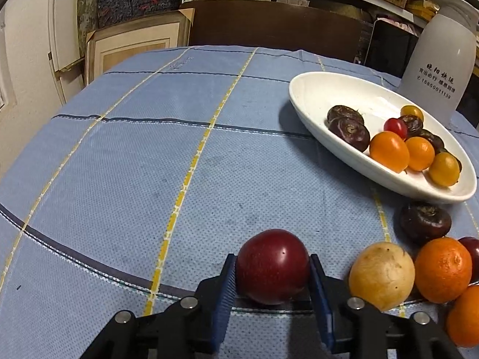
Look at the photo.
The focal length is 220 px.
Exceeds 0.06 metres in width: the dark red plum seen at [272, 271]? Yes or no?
No
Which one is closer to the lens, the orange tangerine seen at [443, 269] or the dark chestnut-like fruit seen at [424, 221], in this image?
The orange tangerine
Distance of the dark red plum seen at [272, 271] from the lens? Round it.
Approx. 10 centimetres
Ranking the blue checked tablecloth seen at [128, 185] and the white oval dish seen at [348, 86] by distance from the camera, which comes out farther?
The white oval dish
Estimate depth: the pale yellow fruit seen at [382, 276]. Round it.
Approx. 11 centimetres
